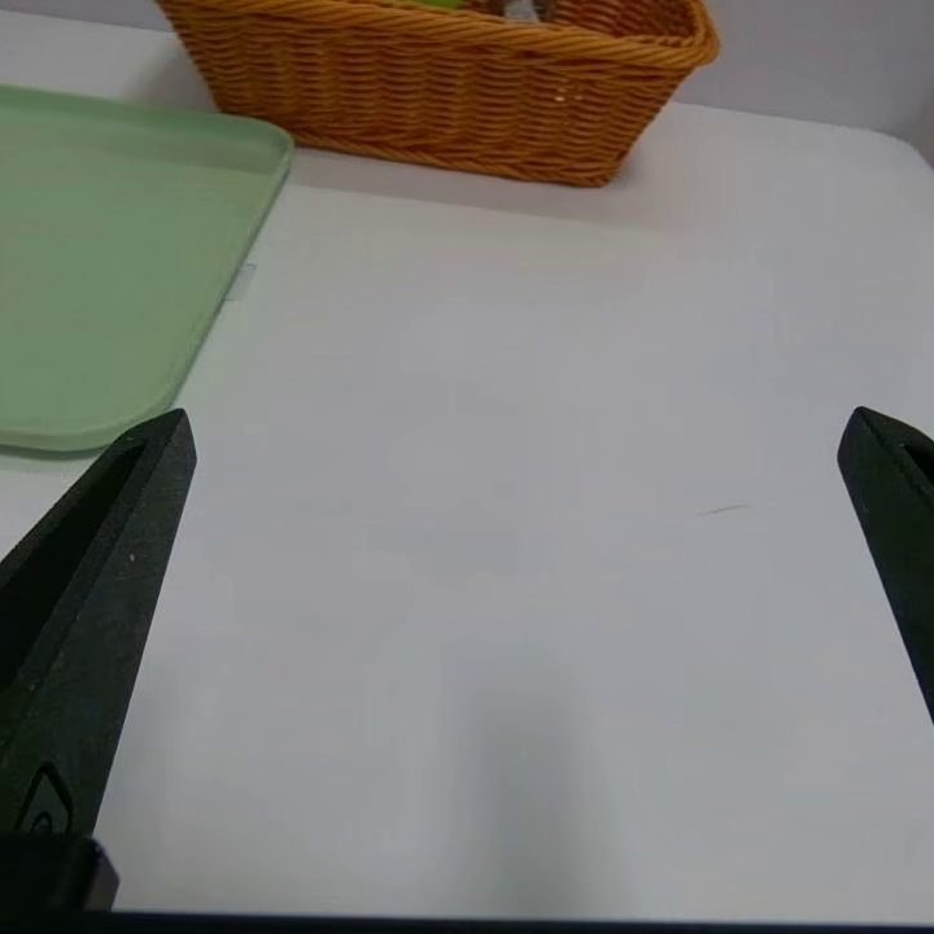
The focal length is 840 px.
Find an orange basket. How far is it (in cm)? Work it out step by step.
Position in the image: (446, 84)
Opposite edges: (210, 94), (672, 94)
Apparent size = 672 - 210 = 462 px
Actual size: about 24.4 cm
Distance from the camera = focal length * actual size / apparent size = 840 * 24.4 / 462 = 44.4 cm
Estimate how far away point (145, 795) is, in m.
0.20
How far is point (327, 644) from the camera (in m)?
0.24
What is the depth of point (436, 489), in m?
0.29
